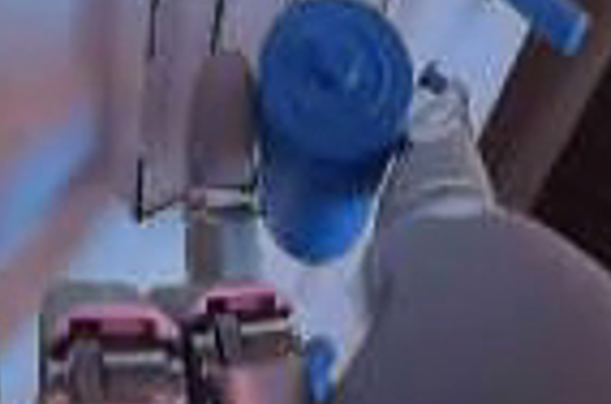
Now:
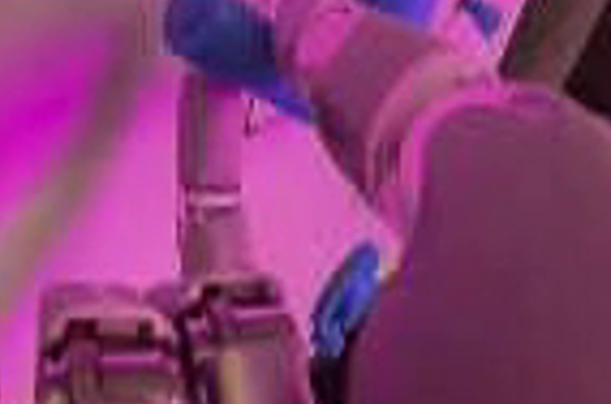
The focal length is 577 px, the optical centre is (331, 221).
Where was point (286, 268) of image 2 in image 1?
hidden
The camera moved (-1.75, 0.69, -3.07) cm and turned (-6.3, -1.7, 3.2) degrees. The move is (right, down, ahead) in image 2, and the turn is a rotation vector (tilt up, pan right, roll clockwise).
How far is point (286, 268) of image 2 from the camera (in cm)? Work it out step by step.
Match in image 1: hidden, so can't triangulate
Depth ~ 28.8 cm
